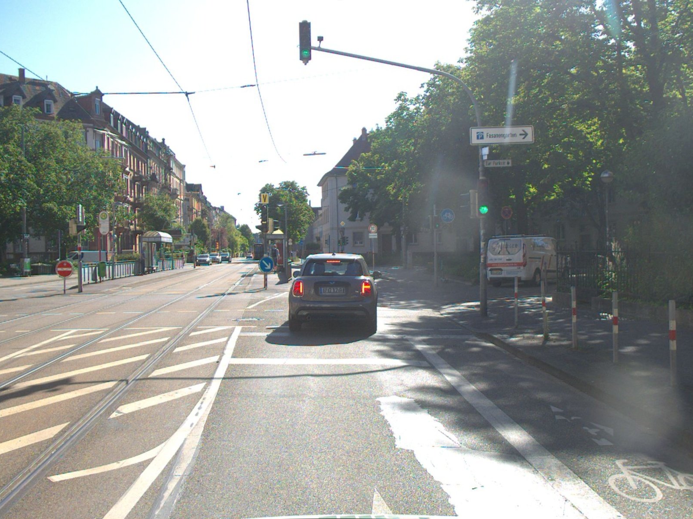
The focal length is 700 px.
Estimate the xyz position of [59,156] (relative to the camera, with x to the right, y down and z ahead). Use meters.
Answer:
(-23.06, -7.91, 55.97)

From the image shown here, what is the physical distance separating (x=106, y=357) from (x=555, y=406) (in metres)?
6.33

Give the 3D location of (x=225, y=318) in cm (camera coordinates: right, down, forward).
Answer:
(-277, 127, 1592)

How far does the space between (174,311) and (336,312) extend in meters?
6.84

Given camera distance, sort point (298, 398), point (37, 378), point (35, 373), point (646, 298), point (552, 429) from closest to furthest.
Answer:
point (552, 429) → point (298, 398) → point (37, 378) → point (35, 373) → point (646, 298)

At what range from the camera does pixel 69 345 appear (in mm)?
11476

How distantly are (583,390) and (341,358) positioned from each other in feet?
11.1

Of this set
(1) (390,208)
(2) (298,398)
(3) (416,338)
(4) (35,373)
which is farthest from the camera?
(1) (390,208)

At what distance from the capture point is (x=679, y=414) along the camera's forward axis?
6.42m

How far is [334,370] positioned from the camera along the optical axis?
8.98 metres

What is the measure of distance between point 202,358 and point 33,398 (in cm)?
295

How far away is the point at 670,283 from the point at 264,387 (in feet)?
29.4

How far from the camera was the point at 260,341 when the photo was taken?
38.7 ft

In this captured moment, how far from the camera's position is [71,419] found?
6344 mm

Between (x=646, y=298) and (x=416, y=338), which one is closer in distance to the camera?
(x=416, y=338)

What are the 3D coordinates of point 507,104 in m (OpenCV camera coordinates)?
(6.06, -5.55, 26.28)

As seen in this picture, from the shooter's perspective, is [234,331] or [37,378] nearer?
[37,378]

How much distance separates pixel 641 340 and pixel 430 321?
5.28m

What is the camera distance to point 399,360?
32.6 ft

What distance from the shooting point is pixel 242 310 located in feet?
58.3

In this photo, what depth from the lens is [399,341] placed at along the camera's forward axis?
12170 mm

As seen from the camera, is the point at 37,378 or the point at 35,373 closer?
the point at 37,378

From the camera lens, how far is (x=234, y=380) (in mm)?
8295
